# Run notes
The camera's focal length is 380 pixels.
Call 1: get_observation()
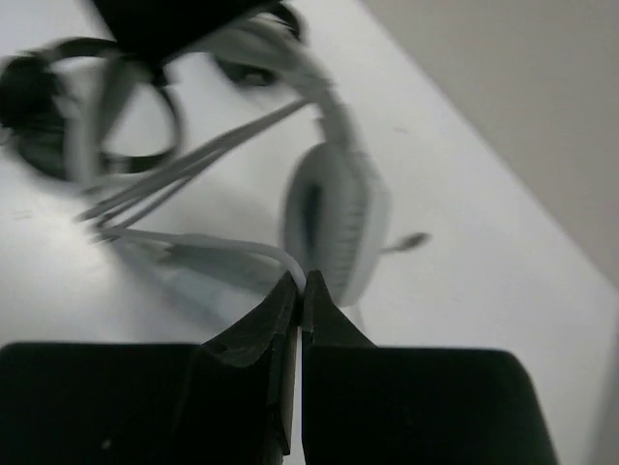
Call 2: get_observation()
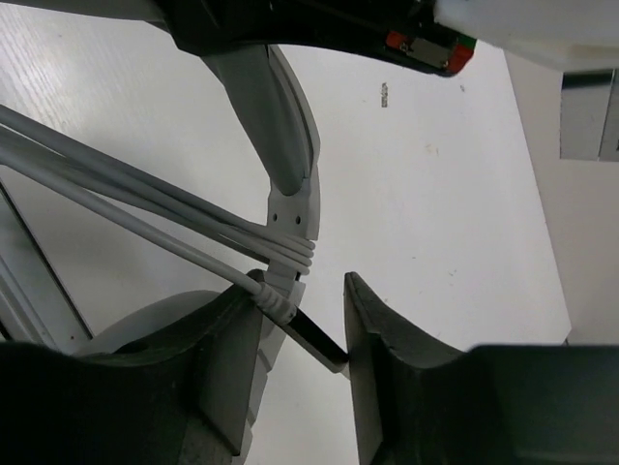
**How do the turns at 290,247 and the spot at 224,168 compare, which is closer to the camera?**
turns at 290,247

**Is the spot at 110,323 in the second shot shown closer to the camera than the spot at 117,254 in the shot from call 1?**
yep

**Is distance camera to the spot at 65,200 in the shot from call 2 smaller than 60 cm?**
yep

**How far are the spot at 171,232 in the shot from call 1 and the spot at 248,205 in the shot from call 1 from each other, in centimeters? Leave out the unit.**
9.5

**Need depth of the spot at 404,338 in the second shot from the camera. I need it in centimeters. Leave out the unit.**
8.2

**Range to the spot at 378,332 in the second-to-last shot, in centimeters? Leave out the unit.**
47.8

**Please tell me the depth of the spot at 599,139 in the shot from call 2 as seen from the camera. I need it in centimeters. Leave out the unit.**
9.8

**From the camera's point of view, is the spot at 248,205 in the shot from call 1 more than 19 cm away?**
yep

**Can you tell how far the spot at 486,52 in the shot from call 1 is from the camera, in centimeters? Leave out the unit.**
57.9

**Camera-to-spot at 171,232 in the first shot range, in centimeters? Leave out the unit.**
40.8

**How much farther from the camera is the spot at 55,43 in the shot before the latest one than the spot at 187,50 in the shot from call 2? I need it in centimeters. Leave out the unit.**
25.4

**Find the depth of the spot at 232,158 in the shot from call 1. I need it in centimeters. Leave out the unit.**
47.0

